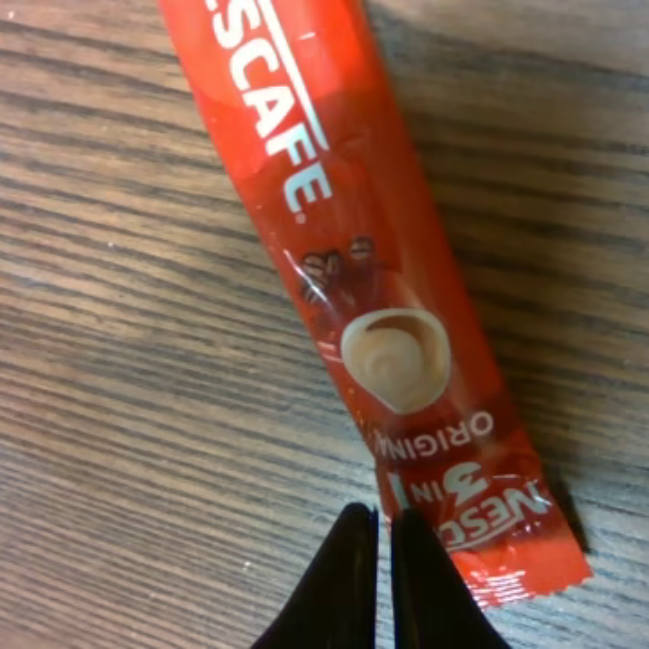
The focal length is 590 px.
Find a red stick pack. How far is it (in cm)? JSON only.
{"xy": [280, 54], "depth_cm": 8.4}
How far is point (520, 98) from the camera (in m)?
0.087
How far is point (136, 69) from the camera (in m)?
0.102
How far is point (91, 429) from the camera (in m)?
0.127
